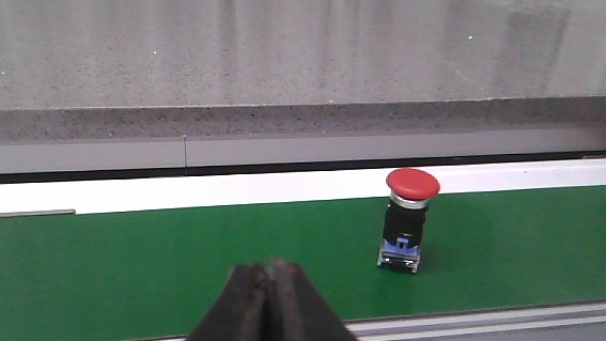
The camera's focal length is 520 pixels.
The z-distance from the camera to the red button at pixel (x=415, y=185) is 37.7 centimetres.
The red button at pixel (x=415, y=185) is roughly 3.7 centimetres across.
